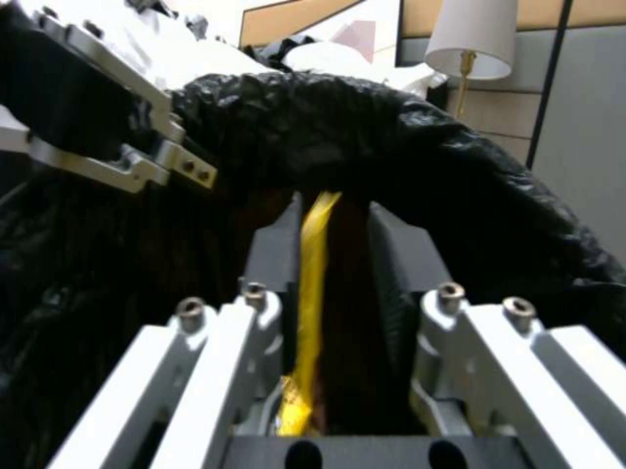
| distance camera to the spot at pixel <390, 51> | 1.48 m |
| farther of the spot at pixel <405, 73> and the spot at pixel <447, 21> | the spot at pixel <405, 73> |
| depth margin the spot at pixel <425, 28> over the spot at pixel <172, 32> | 0.81 m |
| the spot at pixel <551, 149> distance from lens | 1.10 m |
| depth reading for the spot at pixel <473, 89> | 1.26 m |
